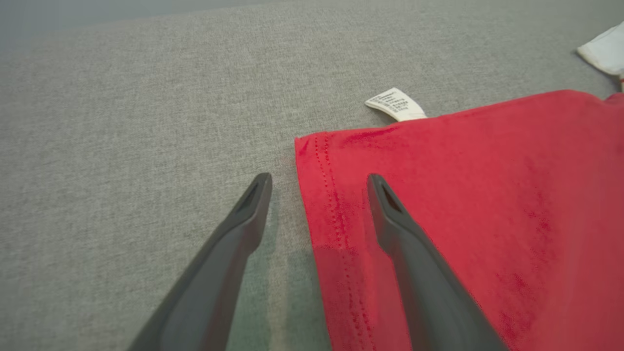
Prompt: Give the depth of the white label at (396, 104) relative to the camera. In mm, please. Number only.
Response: 143

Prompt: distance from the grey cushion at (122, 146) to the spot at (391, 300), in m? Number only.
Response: 0.157

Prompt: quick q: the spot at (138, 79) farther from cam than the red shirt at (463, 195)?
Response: Yes.

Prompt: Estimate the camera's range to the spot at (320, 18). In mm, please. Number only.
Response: 191

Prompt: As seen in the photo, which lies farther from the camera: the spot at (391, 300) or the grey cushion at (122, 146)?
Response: grey cushion at (122, 146)

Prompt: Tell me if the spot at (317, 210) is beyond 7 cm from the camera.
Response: Yes.

